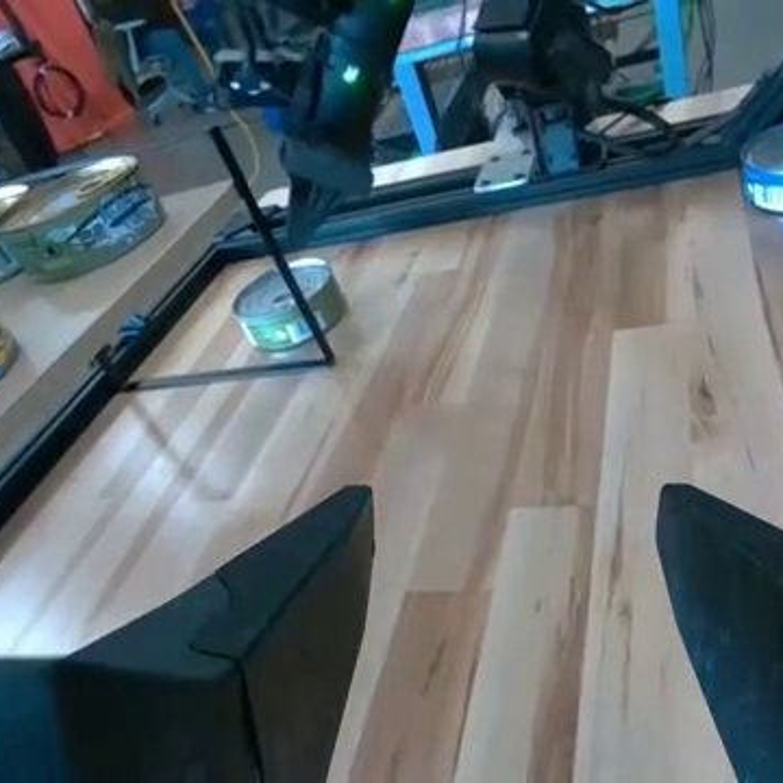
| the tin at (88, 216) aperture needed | 3 inches |
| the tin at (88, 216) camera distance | 14 inches |
